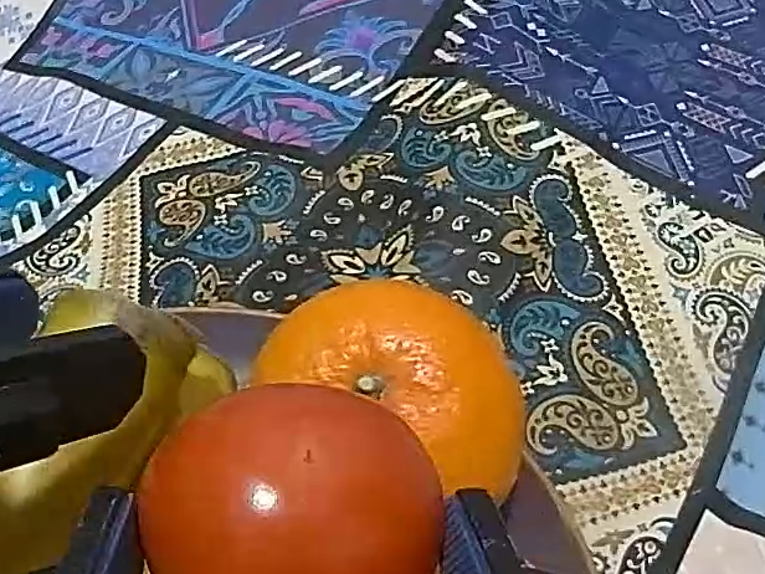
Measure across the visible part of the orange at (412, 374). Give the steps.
Physical span: about 6.1 cm
Edge pixels: (293, 309), (525, 437)
Span in pixels = sqrt((525 - 293)^2 + (437 - 309)^2) = 265 px
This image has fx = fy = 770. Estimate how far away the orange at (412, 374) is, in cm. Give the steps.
Depth = focal length * physical span / span in pixels = 770 * 6.1 / 265 = 17.7 cm
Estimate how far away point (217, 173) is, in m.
0.283
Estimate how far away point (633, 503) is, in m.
0.193
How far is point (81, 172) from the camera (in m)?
0.298
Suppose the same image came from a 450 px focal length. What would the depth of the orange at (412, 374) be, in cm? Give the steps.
Depth = focal length * physical span / span in pixels = 450 * 6.1 / 265 = 10.4 cm
